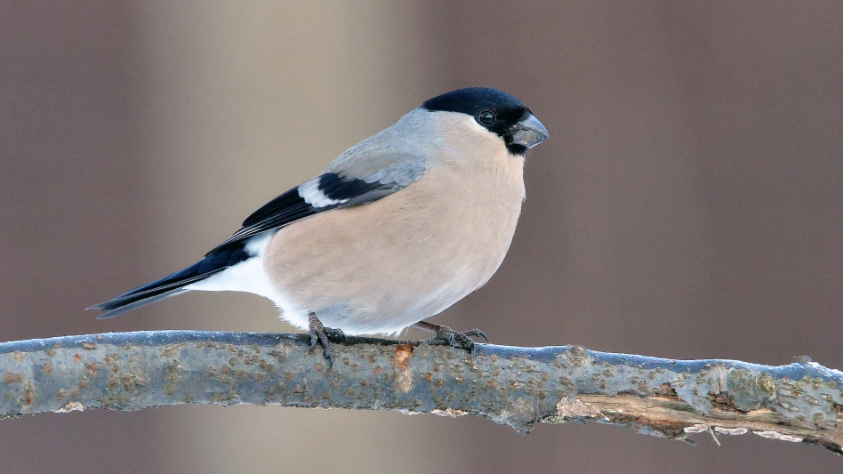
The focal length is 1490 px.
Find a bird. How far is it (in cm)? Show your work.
Location: (381, 228)
Endpoints: (103, 314), (548, 135)
Apparent size = sqrt((548 - 103)^2 + (314 - 135)^2) = 480 px
Real size ≈ 14.8 cm
Distance from the camera = focal length * real size / apparent size = 1490 * 14.8 / 480 = 45.9 cm
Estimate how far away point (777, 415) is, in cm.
40.7
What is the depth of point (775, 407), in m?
0.406
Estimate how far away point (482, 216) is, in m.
0.457
